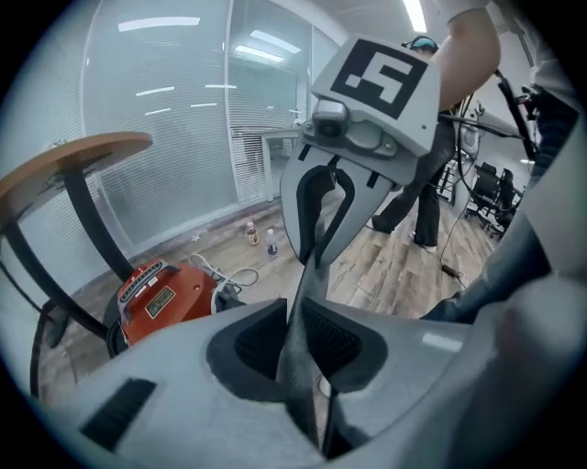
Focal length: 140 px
Give me the depth of the surface at (375, 144). No need to be exact. Reply in plain English. -> 9 centimeters from the camera.
Which sits in front relative to the camera, the surface at (259, 183) or the surface at (265, 240)? Reply in plain English. -> Closer: the surface at (265, 240)
Estimate the distance from the camera to the surface at (227, 180). No need to be exact. Reply in plain English. -> It's roughly 121 centimeters from the lens.
Order the surface at (365, 252) and the surface at (276, 113) by distance to the camera: which is closest? Reply in plain English. -> The surface at (365, 252) is nearer.
